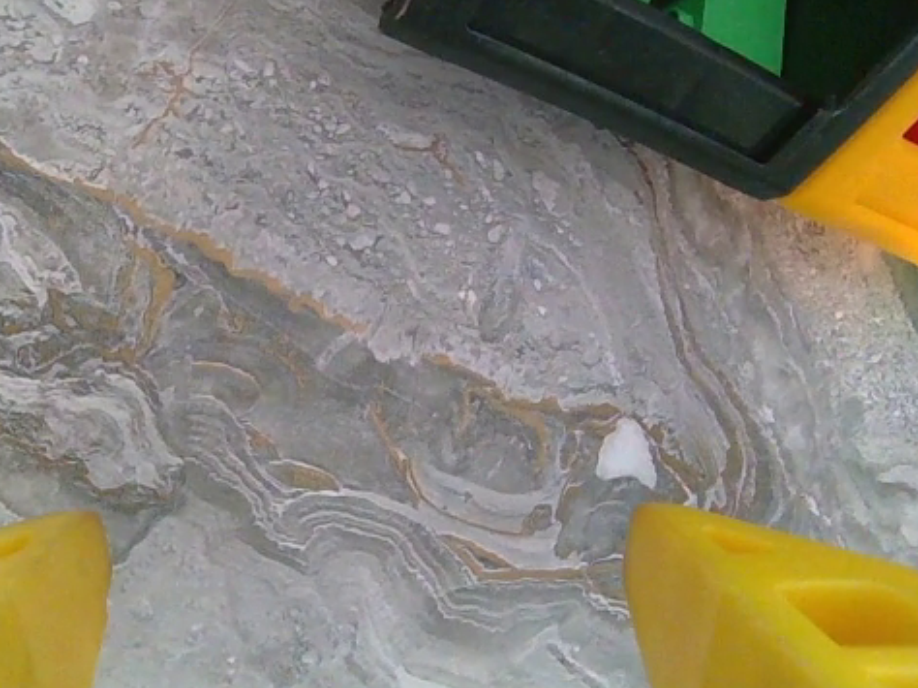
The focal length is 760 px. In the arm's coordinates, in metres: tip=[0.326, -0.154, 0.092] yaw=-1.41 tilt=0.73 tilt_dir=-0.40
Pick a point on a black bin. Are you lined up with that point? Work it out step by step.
Black bin: at (595, 41)
Going straight down, the gripper lands at: (207, 480)
Gap right in the image ≈ 0.073 m
Gap up in the image ≈ 0.096 m
Image right, in the arm's axes = (cos(yaw), sin(yaw)) = (cos(-1.41), sin(-1.41)) = (0.160, -0.987)
Image up, in the arm's axes = (-sin(yaw), cos(yaw)) = (0.987, 0.160)
Move = gap right · image right + gap up · image up = 0.073 · (0.160, -0.987) + 0.096 · (0.987, 0.160) = (0.106, -0.057) m
Goal = tip + move = (0.326, -0.154) + (0.106, -0.057) = (0.432, -0.211) m
Length of the move = √(0.106² + (-0.057)²) = 0.120 m
Lined up (within 0.02 m)? 0.120 ≥ 0.02, so no
